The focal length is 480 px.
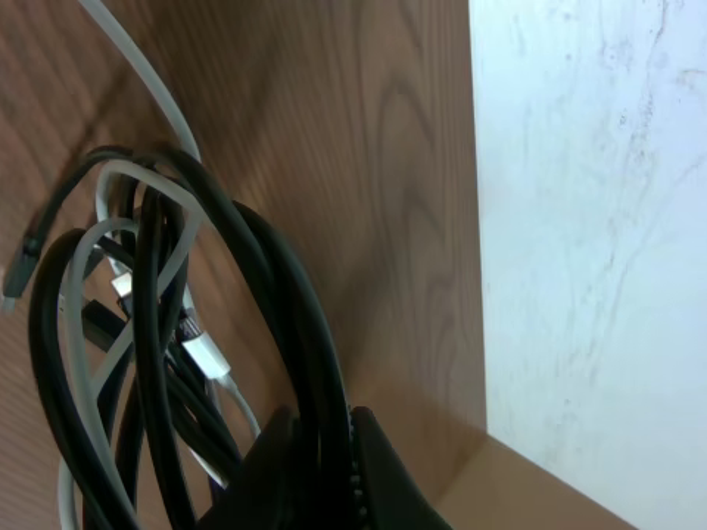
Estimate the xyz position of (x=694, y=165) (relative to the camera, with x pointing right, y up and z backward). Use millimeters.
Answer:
(249, 73, -362)

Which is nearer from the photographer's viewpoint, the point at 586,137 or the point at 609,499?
the point at 586,137

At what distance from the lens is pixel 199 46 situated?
0.237 meters

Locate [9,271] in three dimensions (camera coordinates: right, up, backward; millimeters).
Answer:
(-159, -3, -210)

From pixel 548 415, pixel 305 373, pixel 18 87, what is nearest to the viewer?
pixel 305 373

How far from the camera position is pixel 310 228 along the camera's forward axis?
350 mm

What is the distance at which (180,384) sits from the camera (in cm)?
13.5

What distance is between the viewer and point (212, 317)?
31.3 cm

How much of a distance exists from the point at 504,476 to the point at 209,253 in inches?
32.29

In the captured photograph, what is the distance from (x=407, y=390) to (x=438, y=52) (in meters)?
0.388

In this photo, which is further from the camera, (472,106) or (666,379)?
(666,379)

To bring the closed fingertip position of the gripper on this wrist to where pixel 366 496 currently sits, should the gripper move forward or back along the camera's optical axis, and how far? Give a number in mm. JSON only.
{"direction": "back", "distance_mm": 33}

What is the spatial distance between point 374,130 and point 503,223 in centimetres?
23.4

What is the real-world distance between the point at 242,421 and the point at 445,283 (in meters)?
0.281

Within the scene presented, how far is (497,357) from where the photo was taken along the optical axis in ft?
2.416

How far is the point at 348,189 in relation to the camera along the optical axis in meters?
0.365

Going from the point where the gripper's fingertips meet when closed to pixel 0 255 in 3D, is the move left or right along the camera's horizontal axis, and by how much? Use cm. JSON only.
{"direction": "left", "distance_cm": 15.2}

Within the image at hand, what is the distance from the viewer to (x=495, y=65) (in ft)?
1.353

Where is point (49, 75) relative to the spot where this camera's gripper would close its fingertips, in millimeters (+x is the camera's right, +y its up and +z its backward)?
(-122, 114, -98)

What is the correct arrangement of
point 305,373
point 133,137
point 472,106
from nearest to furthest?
point 305,373 < point 133,137 < point 472,106

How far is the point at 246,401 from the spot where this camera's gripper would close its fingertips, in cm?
29.4

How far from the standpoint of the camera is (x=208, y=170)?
0.268 m

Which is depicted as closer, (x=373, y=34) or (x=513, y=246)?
(x=373, y=34)

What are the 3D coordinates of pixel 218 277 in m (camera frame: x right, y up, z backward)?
(-0.087, -0.008, -0.304)

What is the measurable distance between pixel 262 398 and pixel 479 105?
32.5 centimetres

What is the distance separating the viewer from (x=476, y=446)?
3.101ft

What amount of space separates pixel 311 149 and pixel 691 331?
1.319 ft
